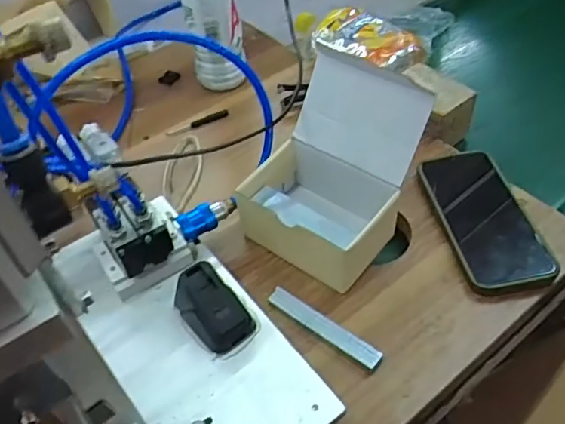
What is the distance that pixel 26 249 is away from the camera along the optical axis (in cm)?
18.0

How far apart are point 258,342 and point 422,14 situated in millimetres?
598

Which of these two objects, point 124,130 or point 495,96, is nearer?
point 124,130

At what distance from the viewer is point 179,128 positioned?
0.646 meters

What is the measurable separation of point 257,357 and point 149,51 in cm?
54.3

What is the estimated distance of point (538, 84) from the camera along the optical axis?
797 mm

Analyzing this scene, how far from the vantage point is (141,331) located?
0.444 meters

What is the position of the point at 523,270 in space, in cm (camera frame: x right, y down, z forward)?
(20.8, 5.0, 46.0)

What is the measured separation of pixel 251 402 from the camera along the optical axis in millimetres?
385

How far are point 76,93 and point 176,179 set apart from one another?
22.6 cm

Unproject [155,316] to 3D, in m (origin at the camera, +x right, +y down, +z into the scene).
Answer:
(-0.106, 0.087, 0.450)

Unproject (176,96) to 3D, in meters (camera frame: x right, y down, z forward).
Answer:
(-0.137, -0.148, 0.696)

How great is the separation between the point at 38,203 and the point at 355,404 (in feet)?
1.000

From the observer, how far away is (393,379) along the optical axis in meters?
0.418

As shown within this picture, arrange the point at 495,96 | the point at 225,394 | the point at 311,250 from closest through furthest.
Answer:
1. the point at 225,394
2. the point at 311,250
3. the point at 495,96

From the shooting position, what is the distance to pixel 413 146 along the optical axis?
453 mm

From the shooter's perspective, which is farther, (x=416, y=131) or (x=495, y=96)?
(x=495, y=96)

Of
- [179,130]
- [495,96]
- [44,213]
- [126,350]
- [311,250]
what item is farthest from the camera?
[495,96]

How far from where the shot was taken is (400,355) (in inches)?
16.98

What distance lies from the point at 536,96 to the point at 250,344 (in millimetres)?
609

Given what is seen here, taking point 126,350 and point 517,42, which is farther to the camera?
point 517,42

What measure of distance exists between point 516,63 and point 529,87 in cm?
6.1

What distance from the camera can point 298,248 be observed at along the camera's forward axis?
20.01 inches
